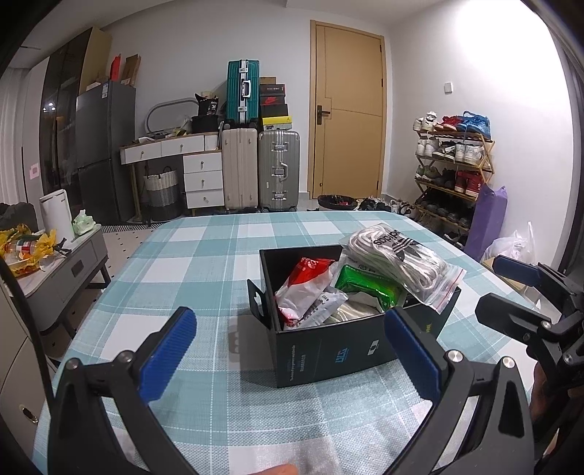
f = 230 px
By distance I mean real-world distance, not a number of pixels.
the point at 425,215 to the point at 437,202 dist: 9.0 in.
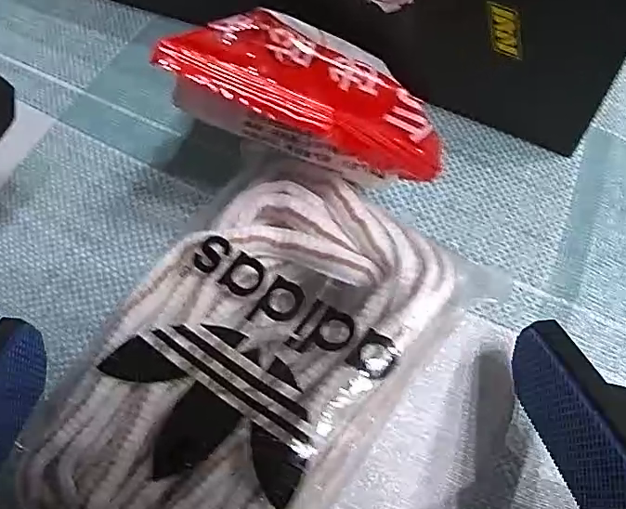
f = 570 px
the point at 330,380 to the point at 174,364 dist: 1.1 in.
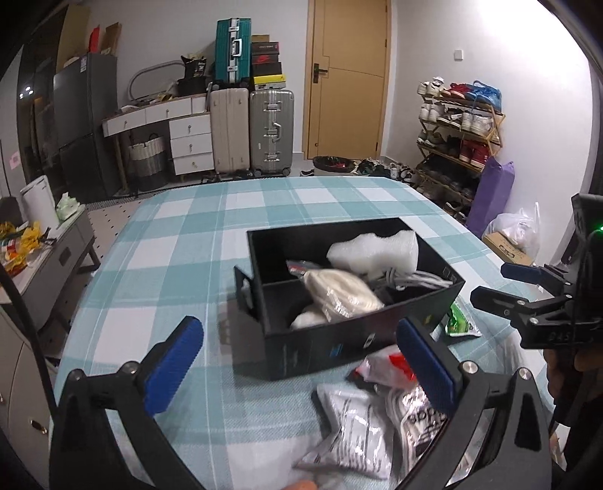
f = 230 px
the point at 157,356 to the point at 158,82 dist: 92.9 in.
